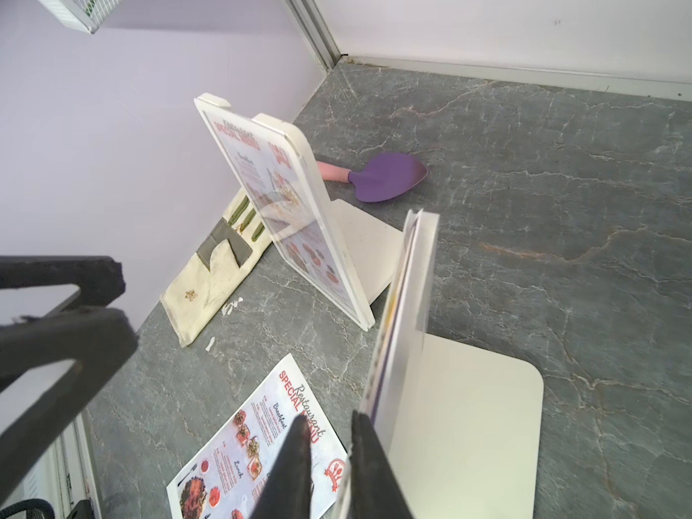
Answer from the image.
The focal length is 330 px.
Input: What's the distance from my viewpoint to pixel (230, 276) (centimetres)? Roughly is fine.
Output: About 48cm.
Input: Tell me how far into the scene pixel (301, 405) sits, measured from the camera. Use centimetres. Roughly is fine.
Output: It's about 35cm away.
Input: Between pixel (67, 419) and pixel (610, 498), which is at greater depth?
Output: Pixel (610, 498) is more distant.
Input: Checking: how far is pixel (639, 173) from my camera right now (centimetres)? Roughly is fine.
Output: Looks like 30cm.
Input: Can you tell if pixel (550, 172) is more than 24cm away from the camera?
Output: Yes
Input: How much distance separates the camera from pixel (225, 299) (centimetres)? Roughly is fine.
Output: Depth: 46cm.
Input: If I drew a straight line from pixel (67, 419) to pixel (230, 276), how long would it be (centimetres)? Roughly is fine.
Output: approx 39cm
